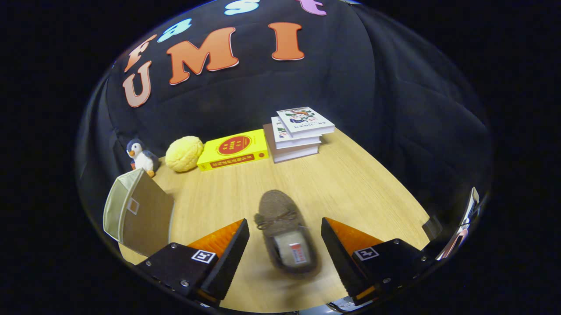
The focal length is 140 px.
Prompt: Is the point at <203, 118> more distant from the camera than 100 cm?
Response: Nope

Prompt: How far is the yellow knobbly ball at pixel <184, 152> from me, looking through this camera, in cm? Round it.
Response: Around 42 cm

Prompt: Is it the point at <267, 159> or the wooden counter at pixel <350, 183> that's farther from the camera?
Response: The point at <267, 159>

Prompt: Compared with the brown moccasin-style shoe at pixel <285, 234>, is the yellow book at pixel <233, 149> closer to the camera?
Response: Nope

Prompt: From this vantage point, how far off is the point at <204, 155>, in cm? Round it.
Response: Around 47 cm

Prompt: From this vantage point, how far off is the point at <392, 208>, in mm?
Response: Around 268 mm

